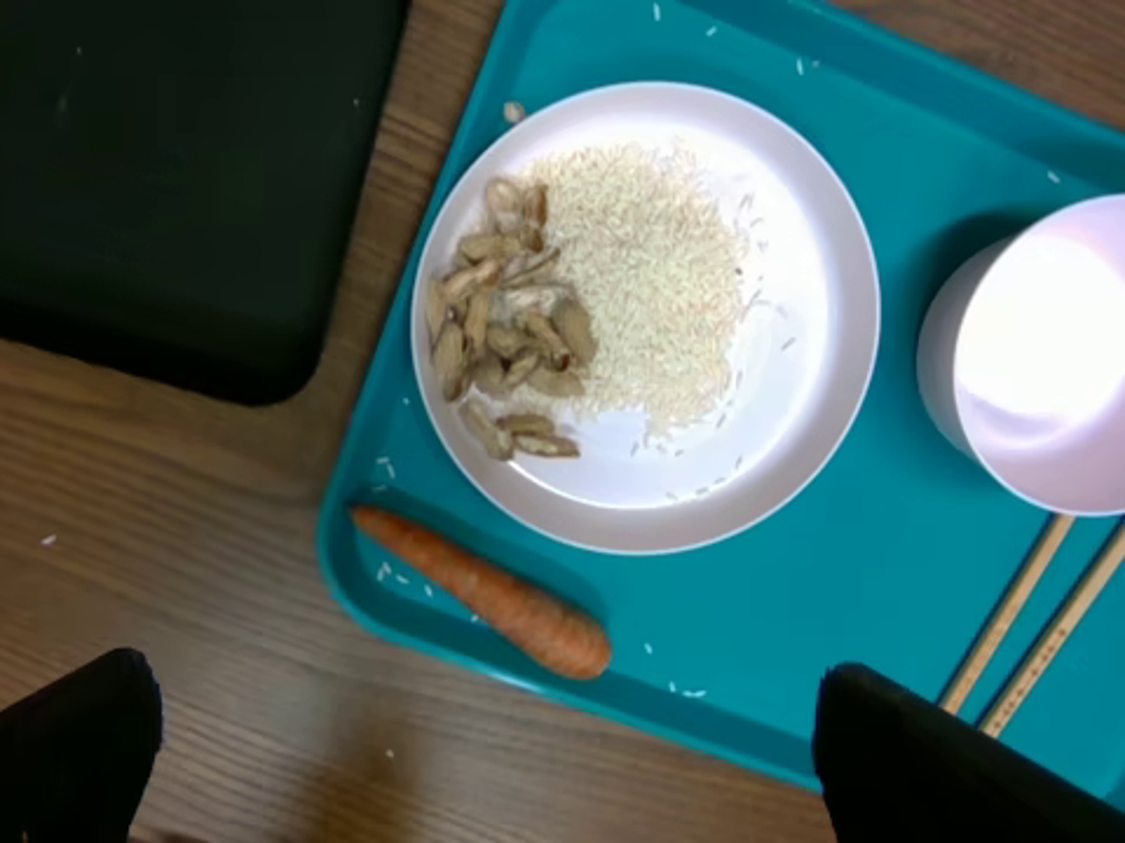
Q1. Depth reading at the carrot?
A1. 318 millimetres

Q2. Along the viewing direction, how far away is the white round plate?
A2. 331 millimetres

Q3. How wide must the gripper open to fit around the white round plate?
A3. 187 millimetres

